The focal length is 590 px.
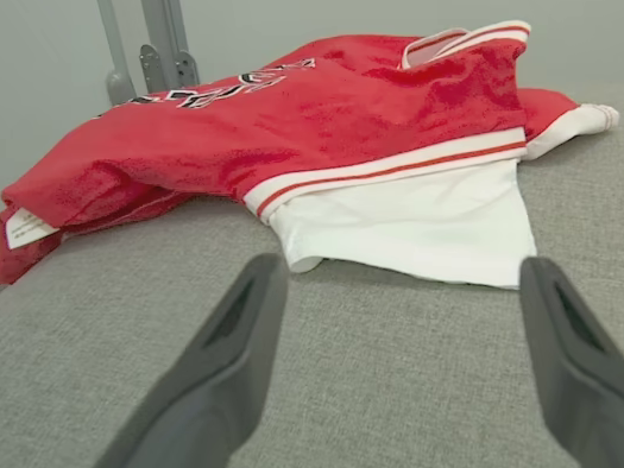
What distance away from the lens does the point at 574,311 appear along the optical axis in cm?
8.7

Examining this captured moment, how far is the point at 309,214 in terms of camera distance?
292mm

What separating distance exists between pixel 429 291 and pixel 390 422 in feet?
0.222

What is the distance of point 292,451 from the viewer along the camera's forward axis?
0.673 ft

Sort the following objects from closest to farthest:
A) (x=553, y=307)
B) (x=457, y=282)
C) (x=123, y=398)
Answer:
1. (x=553, y=307)
2. (x=123, y=398)
3. (x=457, y=282)

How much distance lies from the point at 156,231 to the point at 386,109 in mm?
144

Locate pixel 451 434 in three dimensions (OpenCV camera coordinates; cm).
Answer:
(5.0, 7.2, 20.2)

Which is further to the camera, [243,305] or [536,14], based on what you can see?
[536,14]

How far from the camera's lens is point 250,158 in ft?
1.032

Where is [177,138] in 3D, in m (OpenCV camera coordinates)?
(-0.071, -0.051, 0.321)

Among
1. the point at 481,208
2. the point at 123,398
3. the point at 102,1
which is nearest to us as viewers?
the point at 123,398

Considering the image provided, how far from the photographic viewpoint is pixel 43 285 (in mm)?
306

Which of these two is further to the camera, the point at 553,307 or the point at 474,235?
the point at 474,235

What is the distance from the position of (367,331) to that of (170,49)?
834mm

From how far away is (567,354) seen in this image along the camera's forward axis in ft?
0.257

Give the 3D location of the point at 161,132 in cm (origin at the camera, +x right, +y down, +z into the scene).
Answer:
(-8.1, -5.5, 32.7)

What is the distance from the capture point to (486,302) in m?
0.245

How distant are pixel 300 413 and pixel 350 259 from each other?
0.279 ft

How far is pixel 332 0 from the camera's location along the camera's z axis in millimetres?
819

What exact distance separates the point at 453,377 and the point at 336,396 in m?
0.045

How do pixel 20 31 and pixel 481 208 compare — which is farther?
pixel 20 31

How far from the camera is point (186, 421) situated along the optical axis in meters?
0.073

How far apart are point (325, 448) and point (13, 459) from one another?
4.56 inches
